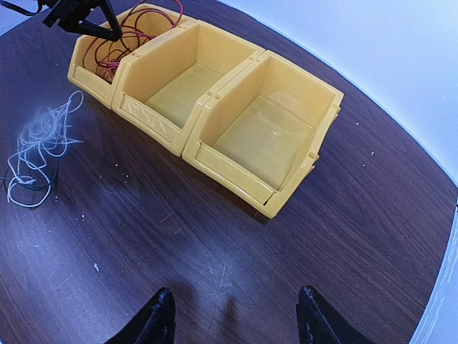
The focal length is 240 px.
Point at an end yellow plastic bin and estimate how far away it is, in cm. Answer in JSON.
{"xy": [256, 137], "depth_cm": 32.2}
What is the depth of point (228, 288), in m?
0.232
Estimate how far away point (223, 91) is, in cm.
24.9
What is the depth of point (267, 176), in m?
0.296
